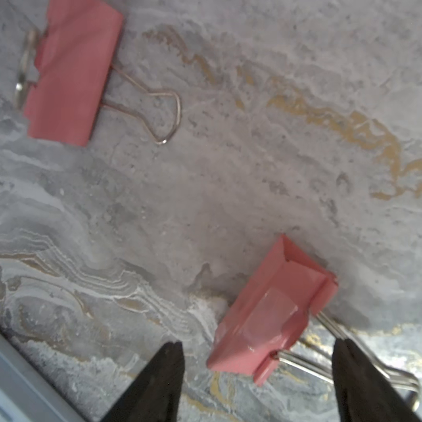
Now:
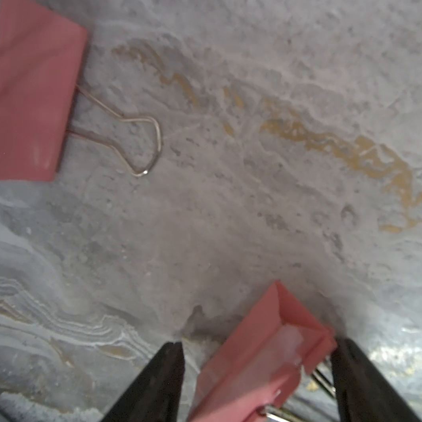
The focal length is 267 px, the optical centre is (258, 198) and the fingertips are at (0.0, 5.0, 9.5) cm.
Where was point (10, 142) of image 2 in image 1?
[54, 109]
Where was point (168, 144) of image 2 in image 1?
[186, 116]
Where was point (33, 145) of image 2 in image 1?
[73, 112]
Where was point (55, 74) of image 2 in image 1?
[95, 51]
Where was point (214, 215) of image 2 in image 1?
[224, 181]
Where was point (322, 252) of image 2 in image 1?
[319, 216]
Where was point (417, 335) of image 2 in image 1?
[404, 297]
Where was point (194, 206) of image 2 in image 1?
[207, 172]
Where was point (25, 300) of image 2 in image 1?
[54, 255]
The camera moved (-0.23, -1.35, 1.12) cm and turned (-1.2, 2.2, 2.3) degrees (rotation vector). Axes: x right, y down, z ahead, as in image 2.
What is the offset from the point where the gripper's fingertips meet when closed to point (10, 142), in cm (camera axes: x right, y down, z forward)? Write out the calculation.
Match in image 1: (54, 109)
Lens distortion: small
Without the rotation = (54, 109) rotated by (1.2, -2.2, -2.3) degrees = (32, 109)
Parallax in y = 109 - 142 = -33 px
Pixels from centre = 109 - 198 = -89 px
Depth = (focal length * move down - pixels from centre * move ahead) / parallax = (267 * (-1.35) - (-89) * 1.12) / (-33) = (-360.45 - (-99.68)) / (-33) = -260.77 / (-33) = 7.9 cm
Right of the camera: about -7.3 cm
Down from the camera: about -1.5 cm
From the fingertips = (right, down, depth) - fingertips = (-7.3, -1.5, 7.9) - (0.0, 5.0, 9.5) = (-7.3, -6.5, -1.6) cm
Is that point where the fingertips would close? no
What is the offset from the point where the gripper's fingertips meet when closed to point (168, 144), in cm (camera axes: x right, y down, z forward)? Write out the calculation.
Match in image 1: (186, 116)
Lens distortion: small
Without the rotation = (186, 116) rotated by (1.2, -2.2, -2.3) degrees = (171, 112)
Parallax in y = 112 - 144 = -32 px
Pixels from centre = 112 - 198 = -86 px
Depth = (focal length * move down - pixels from centre * move ahead) / parallax = (267 * (-1.35) - (-86) * 1.12) / (-32) = (-360.45 - (-96.32)) / (-32) = -264.13 / (-32) = 8.3 cm
Right of the camera: about -2.8 cm
Down from the camera: about -1.5 cm
From the fingertips = (right, down, depth) - fingertips = (-2.8, -1.5, 8.3) - (0.0, 5.0, 9.5) = (-2.8, -6.5, -1.2) cm
Is that point where the fingertips would close? no
